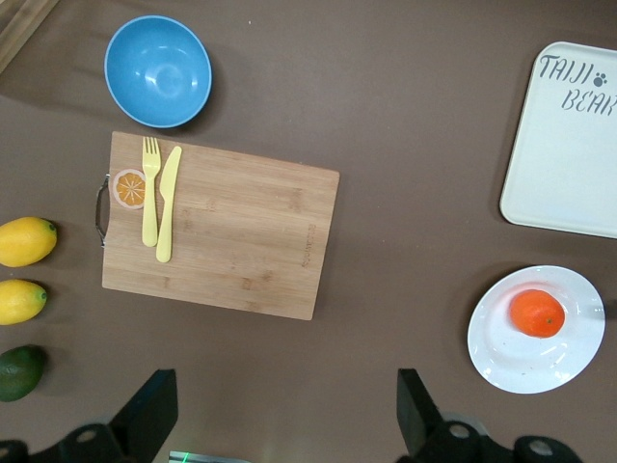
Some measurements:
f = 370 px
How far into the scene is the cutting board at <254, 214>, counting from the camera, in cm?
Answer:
Roughly 55.8 cm.
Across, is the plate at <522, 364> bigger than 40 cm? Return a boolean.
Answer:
False
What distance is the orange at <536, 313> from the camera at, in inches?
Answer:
Roughly 22.3 in.
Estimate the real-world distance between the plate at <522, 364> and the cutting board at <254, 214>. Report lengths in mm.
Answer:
Roughly 515 mm.
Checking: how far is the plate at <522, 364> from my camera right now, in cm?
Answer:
Roughly 63.1 cm.
